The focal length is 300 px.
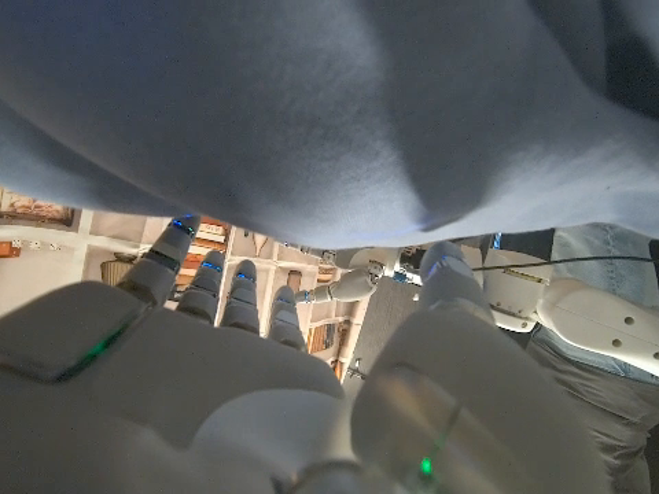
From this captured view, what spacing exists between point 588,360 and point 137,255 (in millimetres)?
1232

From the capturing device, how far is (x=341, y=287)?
1.461ft

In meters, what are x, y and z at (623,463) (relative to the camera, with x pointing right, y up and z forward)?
(0.793, -0.548, 0.933)

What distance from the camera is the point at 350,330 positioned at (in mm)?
1385

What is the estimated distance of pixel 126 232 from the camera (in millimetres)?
563

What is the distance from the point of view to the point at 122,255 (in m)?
0.56

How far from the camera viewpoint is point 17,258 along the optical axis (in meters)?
0.43

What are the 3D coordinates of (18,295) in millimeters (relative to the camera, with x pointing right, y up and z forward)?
(-516, -74, 439)

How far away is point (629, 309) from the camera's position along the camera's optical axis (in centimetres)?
32.9

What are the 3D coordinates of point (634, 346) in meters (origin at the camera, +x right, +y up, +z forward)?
(0.284, -0.087, 0.326)

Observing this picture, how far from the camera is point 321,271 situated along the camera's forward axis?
1114mm

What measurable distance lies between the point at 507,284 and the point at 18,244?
70.6cm

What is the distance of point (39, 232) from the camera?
453 millimetres

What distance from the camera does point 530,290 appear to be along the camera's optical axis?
14.32 inches
